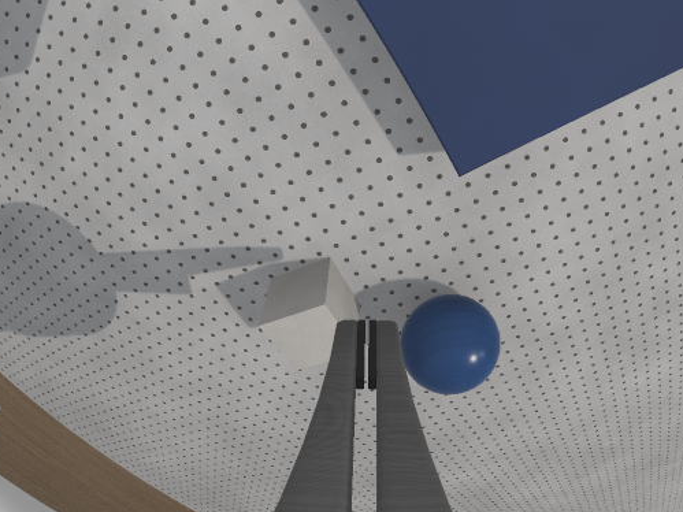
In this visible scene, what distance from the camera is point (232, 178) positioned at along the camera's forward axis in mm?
170

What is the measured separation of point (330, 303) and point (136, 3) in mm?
130

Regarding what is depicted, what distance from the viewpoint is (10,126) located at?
0.518ft

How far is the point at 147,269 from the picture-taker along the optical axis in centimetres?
19.9

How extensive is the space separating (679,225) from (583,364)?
0.096 m

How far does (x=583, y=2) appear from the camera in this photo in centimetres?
10.4

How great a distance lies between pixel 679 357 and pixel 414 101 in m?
0.231

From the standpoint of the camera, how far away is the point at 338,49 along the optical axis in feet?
0.458

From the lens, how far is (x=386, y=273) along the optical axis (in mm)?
194

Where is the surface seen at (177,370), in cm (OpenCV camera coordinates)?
(-9.3, 6.4, 24.2)

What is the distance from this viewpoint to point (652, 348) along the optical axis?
0.721 feet

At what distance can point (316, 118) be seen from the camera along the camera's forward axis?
0.507 ft

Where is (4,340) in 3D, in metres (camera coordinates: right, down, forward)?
(-0.223, 0.057, 0.245)

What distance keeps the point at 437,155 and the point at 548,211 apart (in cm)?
5.3

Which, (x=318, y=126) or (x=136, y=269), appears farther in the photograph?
(x=136, y=269)

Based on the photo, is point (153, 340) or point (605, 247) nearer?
point (605, 247)

